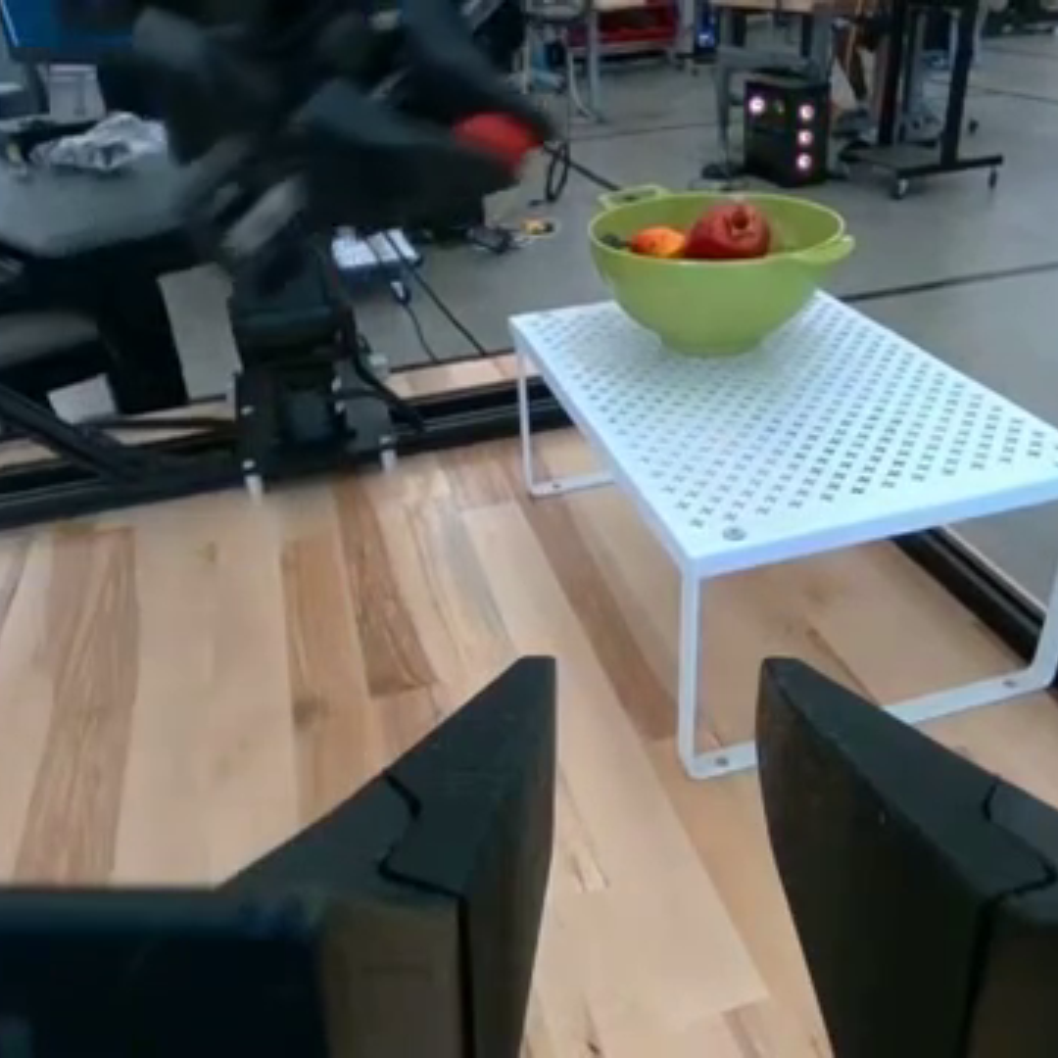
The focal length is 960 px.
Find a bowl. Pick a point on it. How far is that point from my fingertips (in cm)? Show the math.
Where the fingertips would meet: pixel (666, 692), depth ≈ 10.9 cm
Bowl: pixel (715, 307), depth ≈ 53.0 cm
Forward = object depth − fingertip depth = 53.0 − 10.9 = 42.1 cm
Right of the fingertips ≈ 6.8 cm
Down from the fingertips ≈ -14.3 cm
Total distance = √(forward² + right² + down²) = √(42.1² + 6.8² + (-14.3)²) = 45.0 cm
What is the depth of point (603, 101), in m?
5.78
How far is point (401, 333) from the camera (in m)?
3.21
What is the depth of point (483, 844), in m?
0.06
